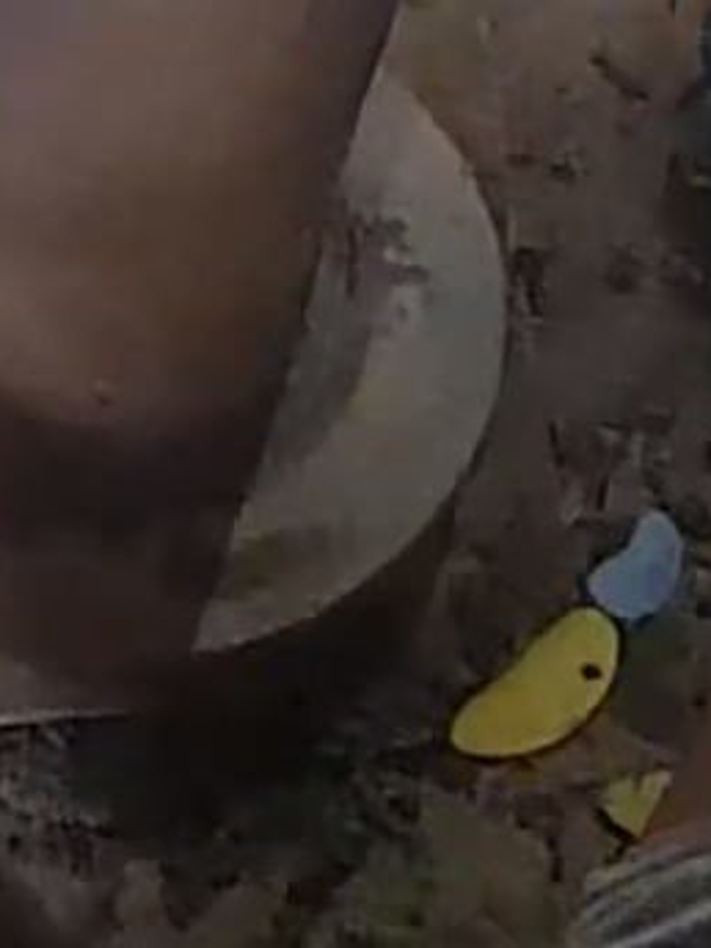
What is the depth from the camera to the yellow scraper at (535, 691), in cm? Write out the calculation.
Opposite edges: (467, 755), (614, 620)
True span across the line of sight ≈ 11.4 cm
Span in pixels = √((614 - 467)² + (755 - 620)²) = 200 px
Focal length ≈ 1750 px
Depth = focal length × true span / span in pixels = 1750 × 11.4 / 200 = 99.8 cm
